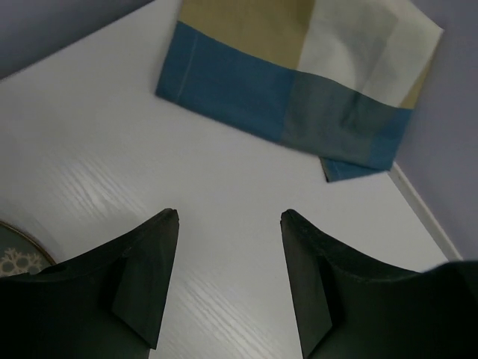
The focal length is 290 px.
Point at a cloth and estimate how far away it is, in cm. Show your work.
Position in the image: (321, 78)
Opposite edges: (178, 20), (414, 107)
Size in pixels = sqrt((414 - 178)^2 + (107 - 20)^2) = 252 px
Actual size ≈ 29.9 cm
Distance from the camera = focal length * actual size / size in pixels = 290 * 29.9 / 252 = 34.4 cm
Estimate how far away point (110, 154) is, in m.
0.27
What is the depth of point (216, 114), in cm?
31.1
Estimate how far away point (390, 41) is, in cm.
33.1
